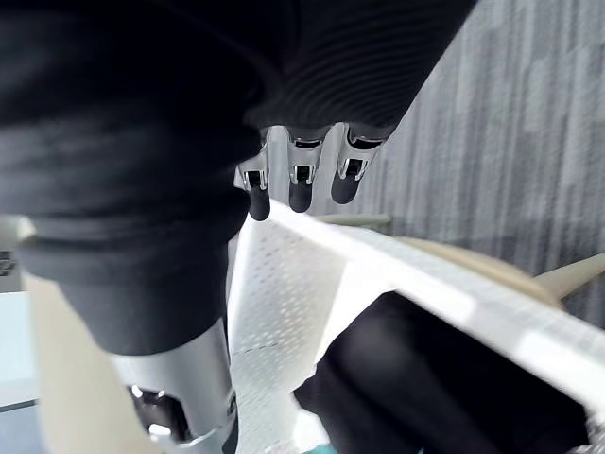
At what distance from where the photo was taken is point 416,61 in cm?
6.7

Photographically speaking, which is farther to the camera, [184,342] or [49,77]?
[184,342]

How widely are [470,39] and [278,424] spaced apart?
2.715ft

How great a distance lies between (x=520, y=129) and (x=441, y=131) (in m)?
0.162

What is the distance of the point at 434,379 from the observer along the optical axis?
21.8cm

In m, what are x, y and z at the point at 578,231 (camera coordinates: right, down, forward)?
(0.485, -0.009, 0.488)

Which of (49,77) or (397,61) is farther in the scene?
(397,61)

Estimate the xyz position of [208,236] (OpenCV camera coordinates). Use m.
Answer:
(-0.020, 0.000, 0.066)

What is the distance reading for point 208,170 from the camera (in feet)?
0.192

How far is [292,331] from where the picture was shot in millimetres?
345

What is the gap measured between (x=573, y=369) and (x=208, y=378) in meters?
0.162

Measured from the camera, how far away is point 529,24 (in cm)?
53.1

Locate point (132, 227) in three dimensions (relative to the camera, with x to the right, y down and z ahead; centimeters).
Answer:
(-3.2, -0.2, 5.7)

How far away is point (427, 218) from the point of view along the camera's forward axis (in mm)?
724

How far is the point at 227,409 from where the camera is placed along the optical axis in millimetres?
94

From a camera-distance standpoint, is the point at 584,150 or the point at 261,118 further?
the point at 584,150

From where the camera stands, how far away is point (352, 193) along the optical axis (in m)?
0.158

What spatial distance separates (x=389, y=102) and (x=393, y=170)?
78.2 centimetres

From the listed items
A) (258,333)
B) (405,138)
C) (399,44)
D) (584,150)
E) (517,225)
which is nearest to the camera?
(399,44)

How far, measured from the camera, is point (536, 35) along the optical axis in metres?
0.523

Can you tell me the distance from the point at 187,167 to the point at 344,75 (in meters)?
0.041

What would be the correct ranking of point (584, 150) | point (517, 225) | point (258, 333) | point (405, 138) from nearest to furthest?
point (258, 333), point (584, 150), point (517, 225), point (405, 138)

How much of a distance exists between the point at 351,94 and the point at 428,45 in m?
0.019
